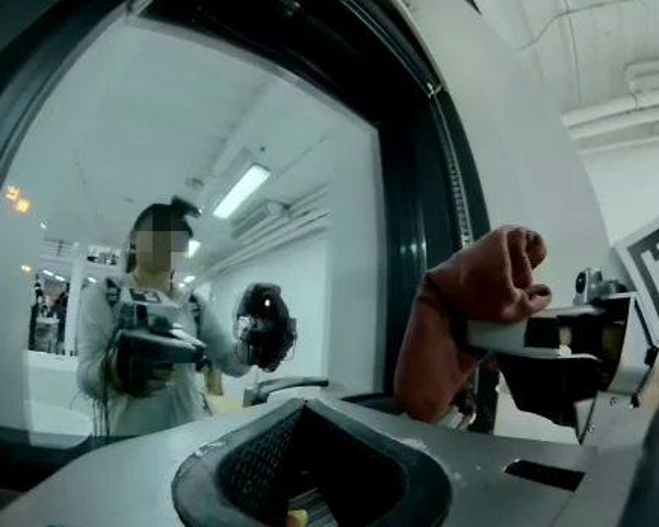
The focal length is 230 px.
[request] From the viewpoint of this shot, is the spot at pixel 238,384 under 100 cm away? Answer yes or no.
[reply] No
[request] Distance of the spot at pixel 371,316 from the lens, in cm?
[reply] About 53.3 cm
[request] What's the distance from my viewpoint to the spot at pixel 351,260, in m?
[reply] About 0.632 m
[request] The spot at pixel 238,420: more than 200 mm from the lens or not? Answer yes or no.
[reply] No
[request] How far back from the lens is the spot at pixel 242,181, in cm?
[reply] About 209.5 cm
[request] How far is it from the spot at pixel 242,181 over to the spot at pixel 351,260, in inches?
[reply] About 74.5 in
